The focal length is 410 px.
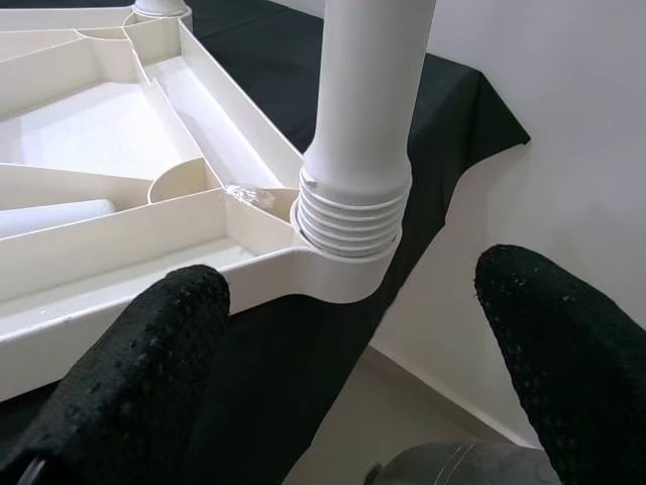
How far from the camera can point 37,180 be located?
197 millimetres

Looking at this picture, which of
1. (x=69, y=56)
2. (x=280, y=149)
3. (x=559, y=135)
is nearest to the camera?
(x=280, y=149)

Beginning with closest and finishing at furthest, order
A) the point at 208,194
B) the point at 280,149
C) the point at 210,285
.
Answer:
the point at 210,285 → the point at 208,194 → the point at 280,149

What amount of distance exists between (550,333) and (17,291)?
0.203 m

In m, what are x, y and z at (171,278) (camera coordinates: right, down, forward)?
(-0.032, 0.008, 0.086)

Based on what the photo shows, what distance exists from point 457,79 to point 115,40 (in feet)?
1.120

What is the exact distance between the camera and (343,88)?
14.6 centimetres

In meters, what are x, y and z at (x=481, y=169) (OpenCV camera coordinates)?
(0.213, -0.097, 0.553)

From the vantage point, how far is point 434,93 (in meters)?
0.417

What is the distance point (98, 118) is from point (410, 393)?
0.805 meters

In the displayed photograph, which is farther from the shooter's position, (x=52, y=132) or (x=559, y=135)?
(x=559, y=135)

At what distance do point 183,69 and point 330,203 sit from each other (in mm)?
265

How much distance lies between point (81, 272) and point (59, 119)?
0.151m

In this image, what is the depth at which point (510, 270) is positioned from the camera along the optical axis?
0.086m

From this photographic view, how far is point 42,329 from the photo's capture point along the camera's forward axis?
0.133 meters

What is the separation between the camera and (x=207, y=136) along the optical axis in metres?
0.292

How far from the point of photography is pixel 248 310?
0.185 m

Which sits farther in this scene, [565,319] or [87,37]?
[87,37]

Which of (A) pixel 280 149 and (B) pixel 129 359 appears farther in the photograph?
(A) pixel 280 149

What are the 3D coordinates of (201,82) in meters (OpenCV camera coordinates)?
(-0.103, -0.133, 0.343)

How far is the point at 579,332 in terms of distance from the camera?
69 mm

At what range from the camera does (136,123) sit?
29.1cm
